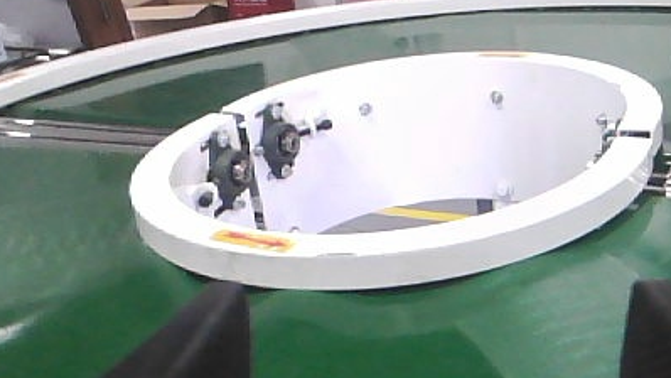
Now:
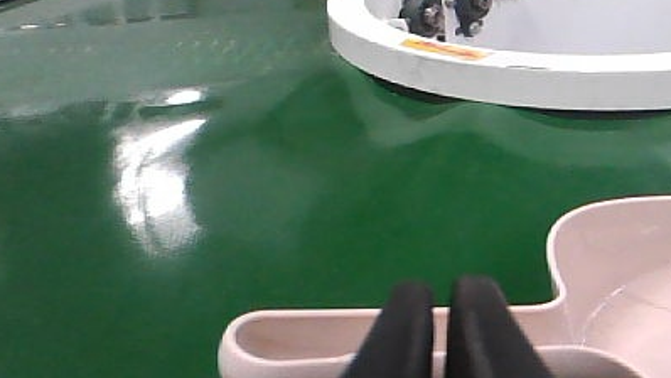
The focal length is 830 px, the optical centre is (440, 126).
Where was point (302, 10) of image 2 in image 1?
[103, 184]
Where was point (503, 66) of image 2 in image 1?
[312, 255]
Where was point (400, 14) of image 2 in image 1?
[208, 176]
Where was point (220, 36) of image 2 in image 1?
[16, 231]
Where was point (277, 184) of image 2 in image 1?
out of view
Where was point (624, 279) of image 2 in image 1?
out of view
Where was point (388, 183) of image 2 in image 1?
out of view
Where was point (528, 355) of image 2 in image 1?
on the gripper
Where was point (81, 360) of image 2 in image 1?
out of view
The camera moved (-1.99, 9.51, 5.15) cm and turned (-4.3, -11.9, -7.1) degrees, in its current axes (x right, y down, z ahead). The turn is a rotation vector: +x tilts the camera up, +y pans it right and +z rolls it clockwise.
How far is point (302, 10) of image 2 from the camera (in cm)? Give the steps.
Same point in image 1: (103, 184)
Lens distortion: small
Corrected for the turn = (103, 184) rotated by (4.3, 11.9, 7.1) degrees = (290, 91)
Shift in y = 91 - 10 = 81 px
Pixels from centre = 91 - 126 = -35 px
Depth = (focal length * move down - pixels from centre * move ahead) / shift = (830 * 9.51 - (-35) * 5.15) / 81 = (7893.3 - (-180.25)) / 81 = 8073.55 / 81 = 99.7 cm
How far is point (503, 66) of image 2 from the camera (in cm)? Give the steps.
Same point in image 1: (312, 255)
Lens distortion: small
Corrected for the turn = (312, 255) rotated by (4.3, 11.9, 7.1) degrees = (475, 185)
Shift in y = 185 - 66 = 119 px
Pixels from centre = 185 - 126 = 59 px
Depth = (focal length * move down - pixels from centre * move ahead) / shift = (830 * 9.51 - 59 * 5.15) / 119 = (7893.3 - 303.85) / 119 = 7589.45 / 119 = 63.8 cm
